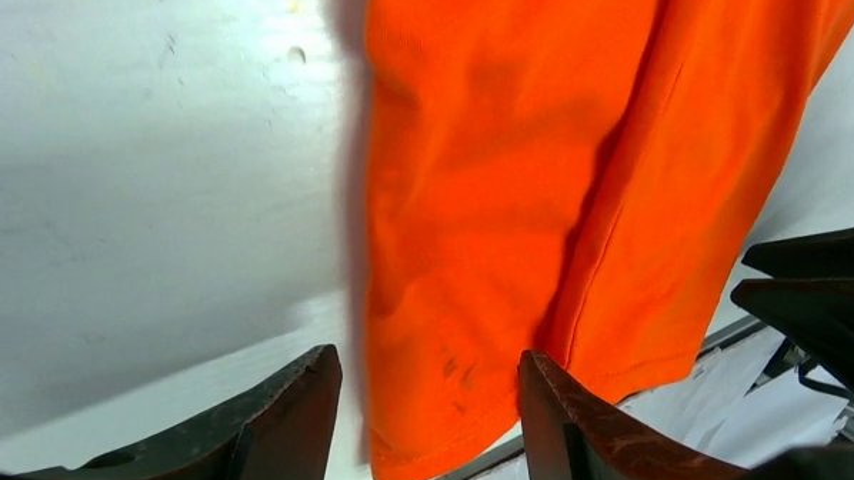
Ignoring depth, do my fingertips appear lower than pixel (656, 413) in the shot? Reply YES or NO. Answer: NO
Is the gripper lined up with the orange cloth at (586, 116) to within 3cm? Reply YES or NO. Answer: NO
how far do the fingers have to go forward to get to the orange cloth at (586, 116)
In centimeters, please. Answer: 6.4
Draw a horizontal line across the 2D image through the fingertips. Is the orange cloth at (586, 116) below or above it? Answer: above
